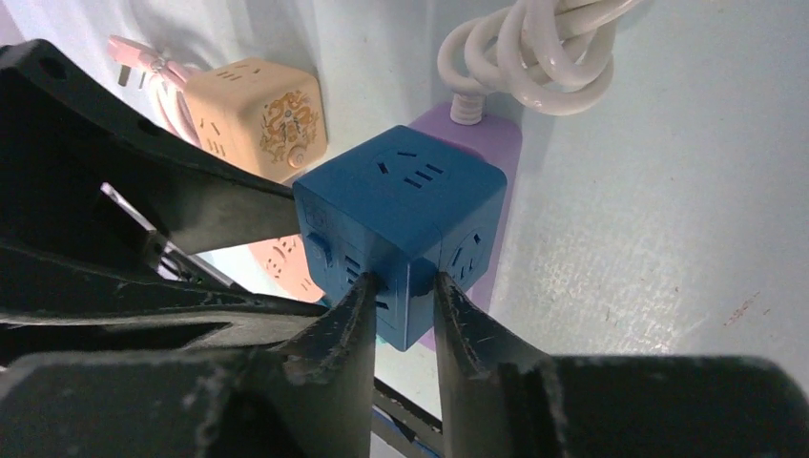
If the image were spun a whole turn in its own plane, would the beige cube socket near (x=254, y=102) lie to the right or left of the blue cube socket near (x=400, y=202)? Left
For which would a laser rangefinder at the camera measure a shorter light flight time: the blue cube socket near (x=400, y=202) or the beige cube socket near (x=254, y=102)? The blue cube socket
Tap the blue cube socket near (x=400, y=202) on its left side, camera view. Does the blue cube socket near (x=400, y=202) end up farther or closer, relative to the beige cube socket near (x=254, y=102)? Farther
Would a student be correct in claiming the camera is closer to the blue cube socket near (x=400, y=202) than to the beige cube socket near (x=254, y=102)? Yes
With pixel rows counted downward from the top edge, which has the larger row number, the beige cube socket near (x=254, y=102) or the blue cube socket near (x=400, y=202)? The blue cube socket
